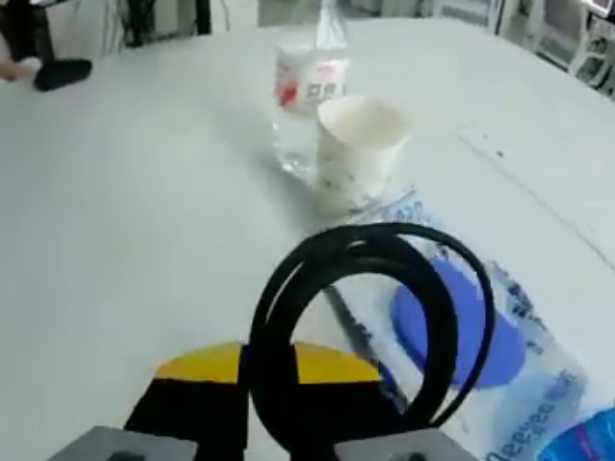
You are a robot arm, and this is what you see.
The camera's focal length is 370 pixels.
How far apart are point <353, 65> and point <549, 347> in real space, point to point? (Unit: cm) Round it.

48

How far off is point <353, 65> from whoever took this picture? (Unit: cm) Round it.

54

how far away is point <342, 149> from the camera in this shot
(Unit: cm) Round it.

24

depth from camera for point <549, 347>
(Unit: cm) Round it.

21

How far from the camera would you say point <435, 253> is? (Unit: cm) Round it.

27

